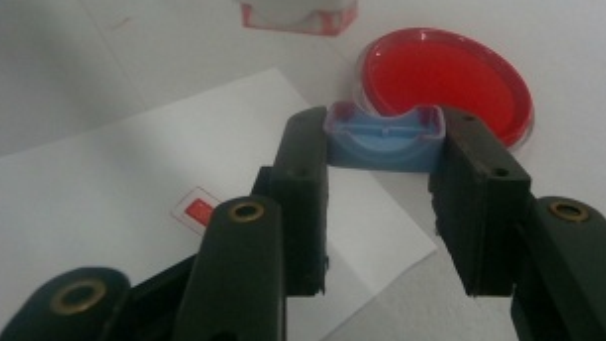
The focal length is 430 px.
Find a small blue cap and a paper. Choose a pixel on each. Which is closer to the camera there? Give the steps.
Small blue cap: pixel (375, 143), depth ≈ 8.1 cm
Paper: pixel (58, 209), depth ≈ 13.5 cm
Comparison: 8.1 < 13.5
Answer: small blue cap
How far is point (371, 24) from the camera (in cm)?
23.2
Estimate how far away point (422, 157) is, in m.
0.085
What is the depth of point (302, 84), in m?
0.192
